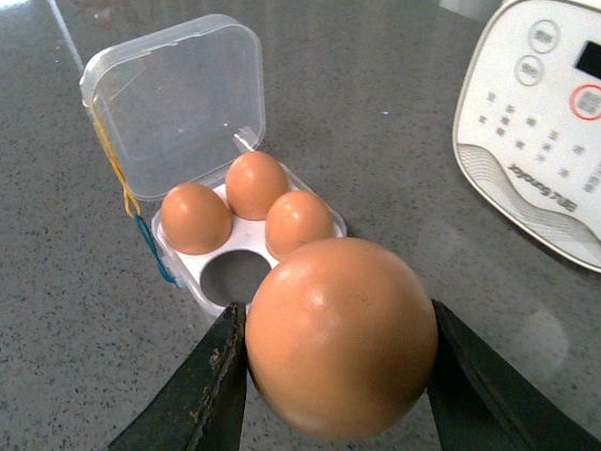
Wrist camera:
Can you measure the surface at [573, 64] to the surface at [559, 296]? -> 141 millimetres
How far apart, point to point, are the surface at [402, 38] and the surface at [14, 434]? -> 522 millimetres
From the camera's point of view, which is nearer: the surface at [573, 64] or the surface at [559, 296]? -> the surface at [573, 64]
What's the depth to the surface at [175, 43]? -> 218 millimetres
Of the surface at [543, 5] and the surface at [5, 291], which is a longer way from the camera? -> the surface at [5, 291]
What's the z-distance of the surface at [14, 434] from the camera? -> 223 millimetres
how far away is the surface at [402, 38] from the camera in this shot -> 510 millimetres
